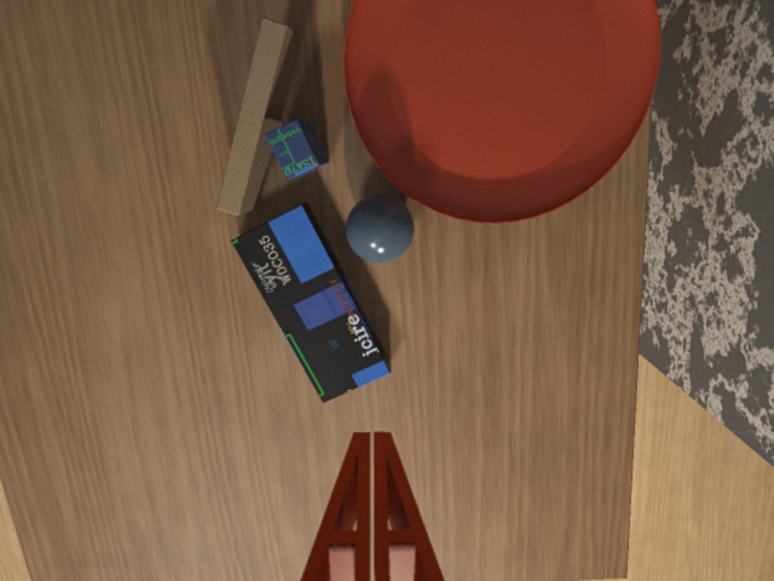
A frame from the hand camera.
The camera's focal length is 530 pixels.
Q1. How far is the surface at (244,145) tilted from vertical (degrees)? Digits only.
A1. 90

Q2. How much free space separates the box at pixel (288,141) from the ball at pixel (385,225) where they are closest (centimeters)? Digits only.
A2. 4.0

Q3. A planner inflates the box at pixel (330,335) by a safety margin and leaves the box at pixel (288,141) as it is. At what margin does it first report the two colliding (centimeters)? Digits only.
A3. 2.2

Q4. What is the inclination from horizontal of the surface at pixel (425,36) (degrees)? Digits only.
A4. 0

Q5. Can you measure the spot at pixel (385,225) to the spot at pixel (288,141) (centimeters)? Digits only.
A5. 9.4

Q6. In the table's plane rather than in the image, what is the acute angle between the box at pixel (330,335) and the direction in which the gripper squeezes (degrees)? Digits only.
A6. 64

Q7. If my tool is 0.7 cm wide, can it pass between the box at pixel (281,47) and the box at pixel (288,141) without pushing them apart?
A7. no

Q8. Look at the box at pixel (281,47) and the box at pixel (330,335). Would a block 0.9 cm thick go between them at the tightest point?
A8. yes

